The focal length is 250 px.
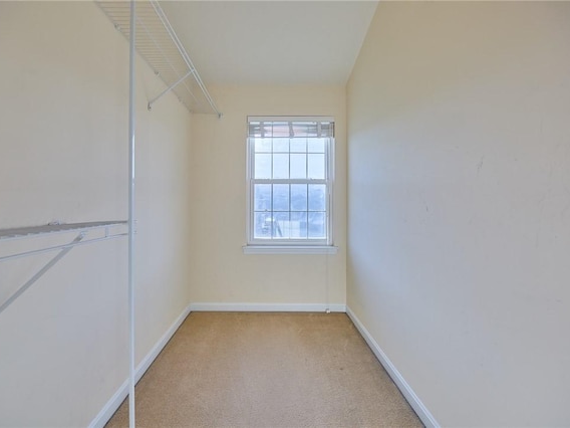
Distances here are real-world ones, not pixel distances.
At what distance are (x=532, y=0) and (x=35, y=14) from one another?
171 centimetres

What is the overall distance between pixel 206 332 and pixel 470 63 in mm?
2604

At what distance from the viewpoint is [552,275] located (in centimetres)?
76

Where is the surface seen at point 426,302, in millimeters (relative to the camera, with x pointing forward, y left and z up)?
(1356, -736, -464)

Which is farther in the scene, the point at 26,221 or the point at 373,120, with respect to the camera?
the point at 373,120

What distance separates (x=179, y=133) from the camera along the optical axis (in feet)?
7.88

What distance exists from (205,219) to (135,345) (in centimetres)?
145

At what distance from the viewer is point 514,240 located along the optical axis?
0.87 m

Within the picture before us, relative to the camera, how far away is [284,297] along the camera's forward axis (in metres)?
2.86

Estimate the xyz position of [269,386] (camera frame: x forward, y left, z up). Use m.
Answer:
(1.65, 0.11, -1.13)

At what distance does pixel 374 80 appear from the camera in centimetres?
205

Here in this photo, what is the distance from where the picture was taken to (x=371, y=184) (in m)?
2.16

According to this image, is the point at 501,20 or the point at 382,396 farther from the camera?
the point at 382,396

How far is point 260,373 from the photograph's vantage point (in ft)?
5.83

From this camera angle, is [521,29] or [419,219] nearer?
[521,29]

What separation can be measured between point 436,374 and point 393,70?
1.80m

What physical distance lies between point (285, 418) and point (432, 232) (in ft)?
4.23

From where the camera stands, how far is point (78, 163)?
113cm

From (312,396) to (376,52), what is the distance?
2.47 m

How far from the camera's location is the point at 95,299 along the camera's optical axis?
1.25 metres

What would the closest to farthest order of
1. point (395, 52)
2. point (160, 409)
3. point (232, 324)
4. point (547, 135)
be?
point (547, 135)
point (160, 409)
point (395, 52)
point (232, 324)

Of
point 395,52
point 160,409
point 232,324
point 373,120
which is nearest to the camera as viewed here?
point 160,409

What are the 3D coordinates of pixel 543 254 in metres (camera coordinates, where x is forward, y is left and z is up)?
(0.78, -0.76, -0.12)
